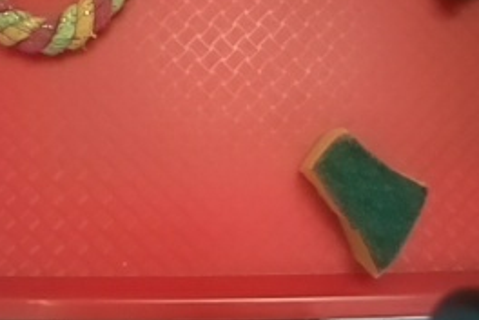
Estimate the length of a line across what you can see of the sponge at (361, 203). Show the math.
True size ≈ 5.7 cm
Opposite edges: (303, 164), (409, 237)
Size in the image = √((409 − 303)² + (237 − 164)²) = 129 px
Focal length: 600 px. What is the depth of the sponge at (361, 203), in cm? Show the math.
Depth = focal length × true size ÷ size in the image = 600 × 5.7 ÷ 129 = 26.5 cm
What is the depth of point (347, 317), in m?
0.280
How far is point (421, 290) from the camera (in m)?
0.283
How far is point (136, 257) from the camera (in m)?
0.290
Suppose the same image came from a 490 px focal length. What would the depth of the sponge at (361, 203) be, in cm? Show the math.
Depth = focal length × true size ÷ size in the image = 490 × 5.7 ÷ 129 = 21.7 cm
